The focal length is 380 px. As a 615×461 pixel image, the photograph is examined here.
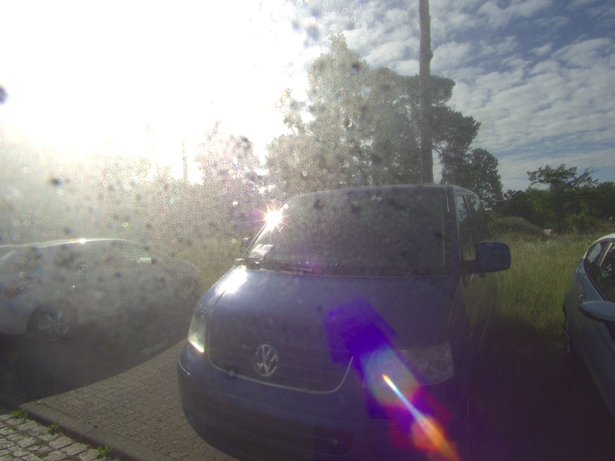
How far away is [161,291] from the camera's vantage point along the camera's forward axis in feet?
22.4

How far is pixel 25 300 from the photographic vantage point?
491cm

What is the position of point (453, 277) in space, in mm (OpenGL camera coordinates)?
(887, -272, -2340)

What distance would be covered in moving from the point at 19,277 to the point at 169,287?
245 cm

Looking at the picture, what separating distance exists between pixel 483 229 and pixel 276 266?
2416 millimetres

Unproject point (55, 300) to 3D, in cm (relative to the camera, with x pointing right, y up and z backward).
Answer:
(-376, -102, -544)

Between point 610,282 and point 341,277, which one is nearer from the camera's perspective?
point 341,277

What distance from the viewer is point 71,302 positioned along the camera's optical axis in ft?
18.0

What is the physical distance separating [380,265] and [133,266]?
5.75 m

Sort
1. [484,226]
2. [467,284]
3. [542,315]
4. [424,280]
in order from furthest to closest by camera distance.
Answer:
[542,315]
[484,226]
[467,284]
[424,280]

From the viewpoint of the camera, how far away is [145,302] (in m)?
6.51

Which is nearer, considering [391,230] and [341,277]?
[341,277]

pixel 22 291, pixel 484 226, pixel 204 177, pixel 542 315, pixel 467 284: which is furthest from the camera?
pixel 204 177

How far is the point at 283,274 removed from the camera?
8.63 feet

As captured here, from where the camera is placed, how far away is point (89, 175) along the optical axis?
111 ft

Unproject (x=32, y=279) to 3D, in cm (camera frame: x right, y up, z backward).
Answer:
(-380, -65, -501)

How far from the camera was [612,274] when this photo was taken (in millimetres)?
3555

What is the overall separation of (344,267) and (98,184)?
39.2 metres

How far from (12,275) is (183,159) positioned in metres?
28.9

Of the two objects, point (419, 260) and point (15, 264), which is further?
point (15, 264)

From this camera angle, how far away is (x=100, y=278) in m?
5.79

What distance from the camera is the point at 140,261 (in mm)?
6780

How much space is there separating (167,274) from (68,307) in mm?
1838
